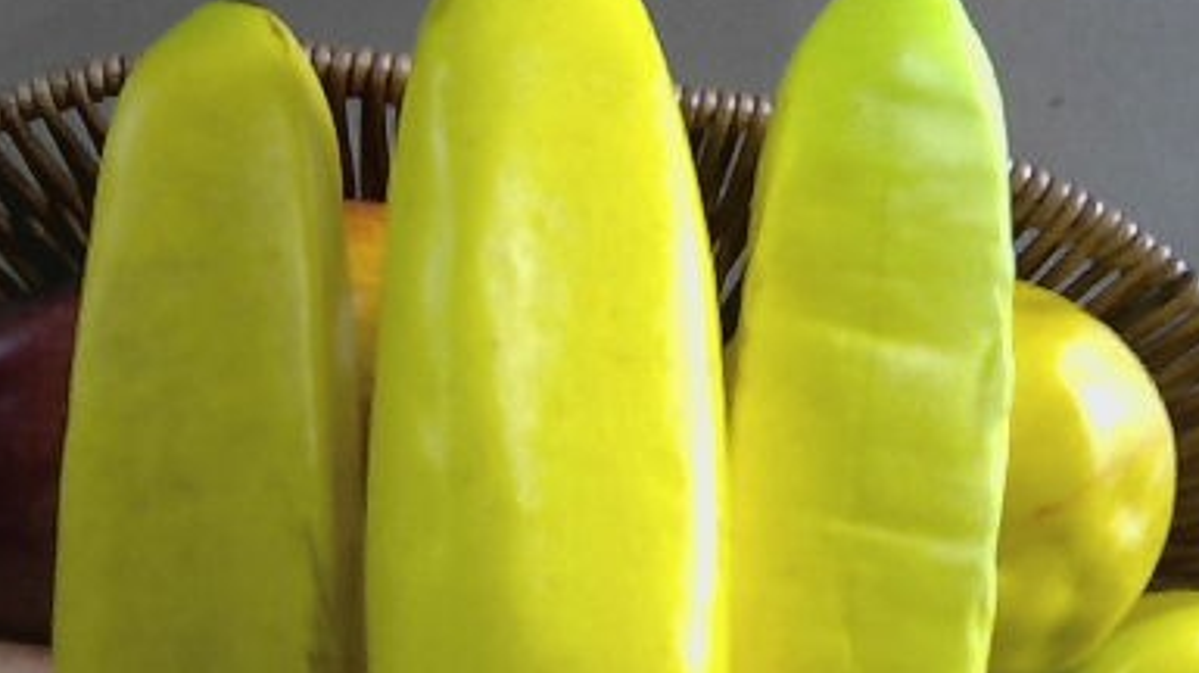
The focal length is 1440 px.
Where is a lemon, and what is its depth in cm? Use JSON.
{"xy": [1091, 459], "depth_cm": 20.5}
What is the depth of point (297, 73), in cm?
21.1
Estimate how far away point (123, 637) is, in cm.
18.2
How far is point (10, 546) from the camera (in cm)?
22.4
